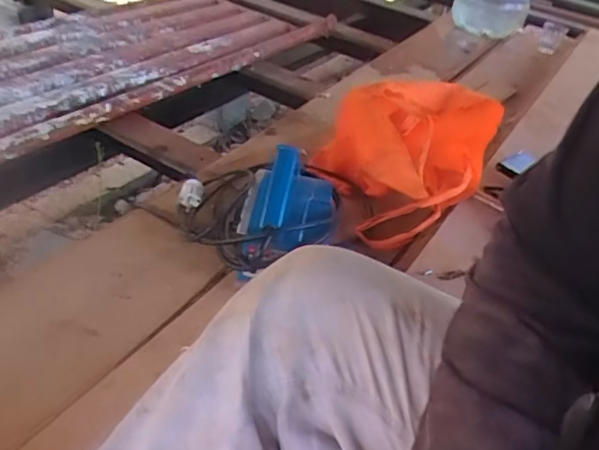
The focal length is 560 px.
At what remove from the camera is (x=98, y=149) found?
142.2 cm

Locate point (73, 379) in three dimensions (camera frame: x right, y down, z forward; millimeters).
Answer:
(-267, 183, 659)

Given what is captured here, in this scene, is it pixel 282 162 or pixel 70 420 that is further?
pixel 282 162

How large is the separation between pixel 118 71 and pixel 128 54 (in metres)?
0.108

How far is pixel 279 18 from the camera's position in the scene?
1.762m

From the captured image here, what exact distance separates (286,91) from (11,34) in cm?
78.5

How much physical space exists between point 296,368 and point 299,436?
5.4cm

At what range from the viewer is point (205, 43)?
1.640m

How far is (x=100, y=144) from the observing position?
4.553 feet

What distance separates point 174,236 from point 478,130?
0.547 m

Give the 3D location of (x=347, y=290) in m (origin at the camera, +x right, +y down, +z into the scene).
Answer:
(0.040, 0.053, 0.458)

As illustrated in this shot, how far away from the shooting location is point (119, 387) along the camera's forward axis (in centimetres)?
66.6

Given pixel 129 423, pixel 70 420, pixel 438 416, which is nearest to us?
pixel 438 416

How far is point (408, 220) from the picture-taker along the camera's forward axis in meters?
0.959

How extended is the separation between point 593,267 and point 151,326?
579 millimetres

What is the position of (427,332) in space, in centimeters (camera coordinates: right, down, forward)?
(10.2, 8.6, 44.7)

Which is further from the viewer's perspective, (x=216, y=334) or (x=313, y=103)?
(x=313, y=103)

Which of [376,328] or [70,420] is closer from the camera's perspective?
[376,328]

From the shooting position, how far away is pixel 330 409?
0.437m

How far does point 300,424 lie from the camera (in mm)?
440

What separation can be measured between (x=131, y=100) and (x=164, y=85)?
4.75 inches

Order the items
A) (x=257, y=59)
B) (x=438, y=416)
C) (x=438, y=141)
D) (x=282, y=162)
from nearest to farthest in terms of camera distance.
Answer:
(x=438, y=416) → (x=282, y=162) → (x=438, y=141) → (x=257, y=59)

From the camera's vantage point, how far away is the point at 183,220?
3.072 feet
